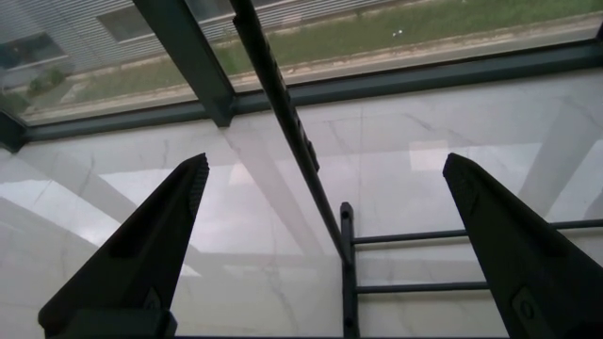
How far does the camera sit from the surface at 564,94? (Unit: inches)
46.3
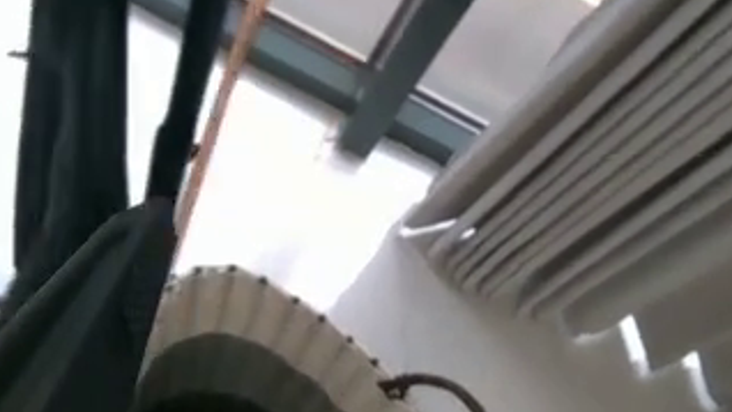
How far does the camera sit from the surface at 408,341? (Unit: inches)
60.3
